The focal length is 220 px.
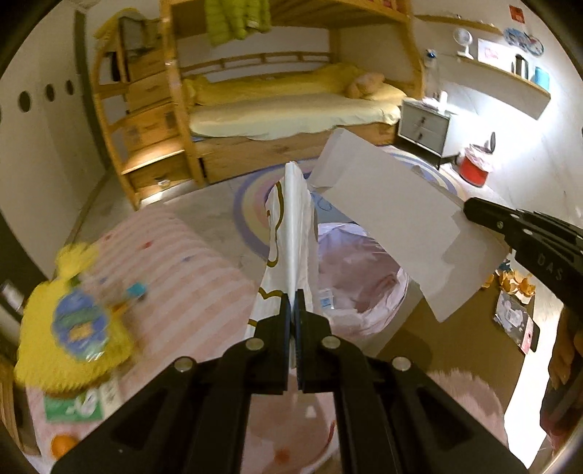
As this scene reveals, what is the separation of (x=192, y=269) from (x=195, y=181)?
1121mm

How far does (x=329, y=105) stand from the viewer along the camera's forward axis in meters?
1.31

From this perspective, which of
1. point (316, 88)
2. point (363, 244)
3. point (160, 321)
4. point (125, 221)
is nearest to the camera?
point (160, 321)

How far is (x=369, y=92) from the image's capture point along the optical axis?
1541 mm

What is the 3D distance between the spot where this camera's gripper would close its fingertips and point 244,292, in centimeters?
12.7

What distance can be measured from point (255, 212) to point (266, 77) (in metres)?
2.04

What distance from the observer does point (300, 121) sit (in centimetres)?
118.5

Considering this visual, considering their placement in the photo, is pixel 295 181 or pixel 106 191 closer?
pixel 295 181

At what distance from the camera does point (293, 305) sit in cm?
10.9

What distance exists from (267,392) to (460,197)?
1493 millimetres

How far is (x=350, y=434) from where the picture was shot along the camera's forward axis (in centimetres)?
3.9

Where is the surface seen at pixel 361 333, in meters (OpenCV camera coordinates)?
(0.123, 0.150, 0.354)

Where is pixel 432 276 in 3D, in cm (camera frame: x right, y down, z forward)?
(12.4, 2.6, 16.6)

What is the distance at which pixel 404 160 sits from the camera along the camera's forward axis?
1369 mm

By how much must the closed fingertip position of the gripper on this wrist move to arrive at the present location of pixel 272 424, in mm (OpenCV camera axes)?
(-14, 108, 7)

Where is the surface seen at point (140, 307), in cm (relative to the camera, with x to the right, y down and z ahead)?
(-18.0, 7.3, 21.9)

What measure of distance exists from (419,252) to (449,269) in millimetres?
32

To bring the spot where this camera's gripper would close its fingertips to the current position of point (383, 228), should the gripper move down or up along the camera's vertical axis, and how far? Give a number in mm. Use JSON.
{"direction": "up", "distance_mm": 51}

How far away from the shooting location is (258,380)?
63 mm

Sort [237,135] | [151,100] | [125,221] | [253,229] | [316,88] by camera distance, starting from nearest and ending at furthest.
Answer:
1. [125,221]
2. [253,229]
3. [237,135]
4. [151,100]
5. [316,88]

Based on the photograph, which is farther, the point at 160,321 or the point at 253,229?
the point at 253,229

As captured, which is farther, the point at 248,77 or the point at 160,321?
the point at 248,77

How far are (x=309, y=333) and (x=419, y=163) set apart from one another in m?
1.69

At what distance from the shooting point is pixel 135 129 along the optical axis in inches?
42.13

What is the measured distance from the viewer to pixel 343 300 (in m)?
0.59

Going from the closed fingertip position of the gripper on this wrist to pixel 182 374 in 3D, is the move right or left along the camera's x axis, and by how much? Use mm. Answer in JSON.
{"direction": "left", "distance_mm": 35}

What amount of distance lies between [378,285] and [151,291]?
1.491 feet
